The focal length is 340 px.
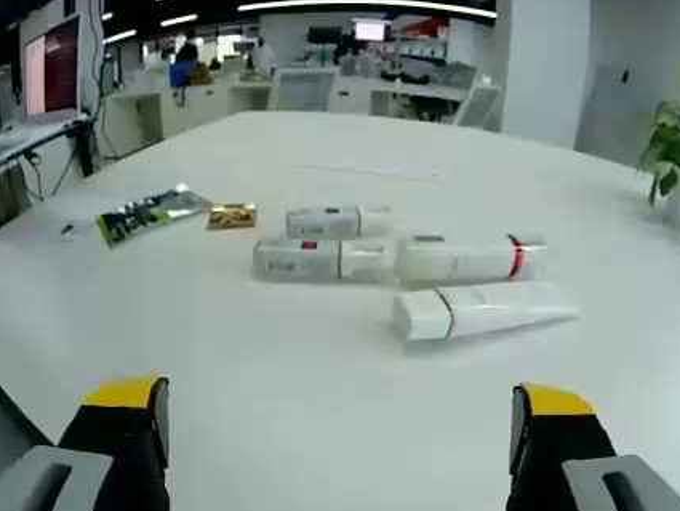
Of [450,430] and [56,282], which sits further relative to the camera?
[56,282]

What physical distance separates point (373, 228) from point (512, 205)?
270 mm

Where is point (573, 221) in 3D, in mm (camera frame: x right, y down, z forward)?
(386, -48, 461)

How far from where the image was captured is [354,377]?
0.231m

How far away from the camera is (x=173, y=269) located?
1.073 ft

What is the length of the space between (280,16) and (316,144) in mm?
5843

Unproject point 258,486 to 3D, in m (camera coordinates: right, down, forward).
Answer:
(-0.044, 0.133, 0.157)

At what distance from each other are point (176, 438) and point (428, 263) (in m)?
0.252

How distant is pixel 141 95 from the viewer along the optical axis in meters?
2.756

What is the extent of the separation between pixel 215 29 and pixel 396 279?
20.851ft

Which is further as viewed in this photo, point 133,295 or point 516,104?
point 516,104

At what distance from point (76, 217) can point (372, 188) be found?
49.2 cm

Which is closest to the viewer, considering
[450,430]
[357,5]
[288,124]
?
[450,430]

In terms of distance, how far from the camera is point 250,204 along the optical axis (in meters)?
0.468

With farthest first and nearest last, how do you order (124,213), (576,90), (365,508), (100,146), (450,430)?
1. (100,146)
2. (576,90)
3. (124,213)
4. (450,430)
5. (365,508)

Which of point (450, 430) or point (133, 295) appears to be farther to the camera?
point (133, 295)

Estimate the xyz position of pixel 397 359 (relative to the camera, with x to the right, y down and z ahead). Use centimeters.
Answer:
(4.4, 7.9, 24.6)

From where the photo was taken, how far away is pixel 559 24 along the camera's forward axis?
184.8 cm

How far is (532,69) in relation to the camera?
2.135 metres

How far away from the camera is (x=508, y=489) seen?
0.150 meters

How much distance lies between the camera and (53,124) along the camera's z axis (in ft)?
1.672

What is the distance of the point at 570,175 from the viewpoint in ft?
2.256

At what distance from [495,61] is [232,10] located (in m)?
4.678
